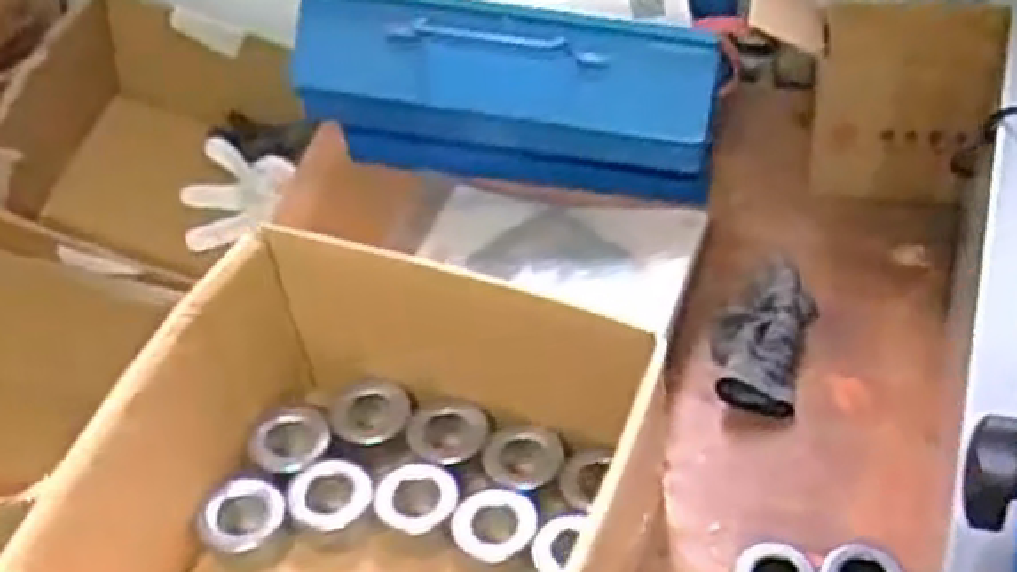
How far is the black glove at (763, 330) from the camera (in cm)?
106.0
